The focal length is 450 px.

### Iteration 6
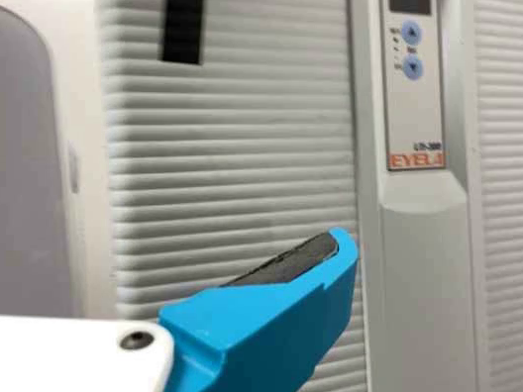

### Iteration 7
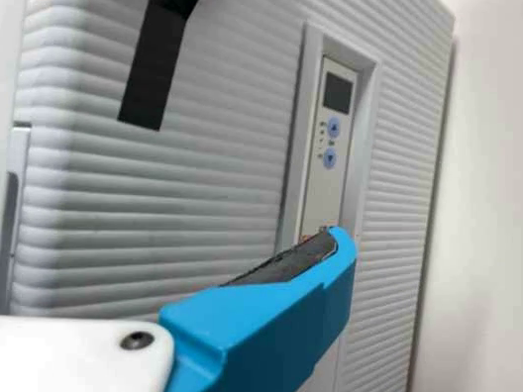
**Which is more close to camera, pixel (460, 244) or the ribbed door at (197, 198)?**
The ribbed door at (197, 198)

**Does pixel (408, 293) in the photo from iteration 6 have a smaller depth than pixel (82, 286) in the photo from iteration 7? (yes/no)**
No

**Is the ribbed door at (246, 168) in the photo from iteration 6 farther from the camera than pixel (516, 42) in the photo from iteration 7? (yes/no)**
No

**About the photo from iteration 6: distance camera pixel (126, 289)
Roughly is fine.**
20cm

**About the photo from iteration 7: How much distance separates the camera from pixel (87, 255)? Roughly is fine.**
17cm

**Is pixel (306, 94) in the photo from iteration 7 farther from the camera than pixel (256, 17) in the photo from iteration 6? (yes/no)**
Yes

